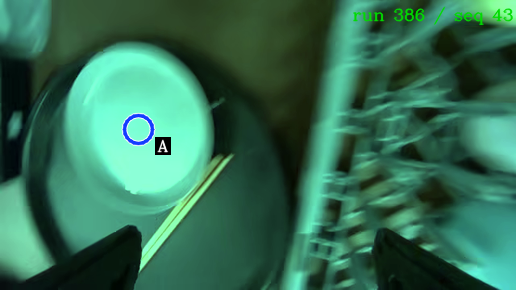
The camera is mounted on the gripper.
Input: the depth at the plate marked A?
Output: 31.8 centimeters
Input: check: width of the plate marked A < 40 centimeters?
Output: yes
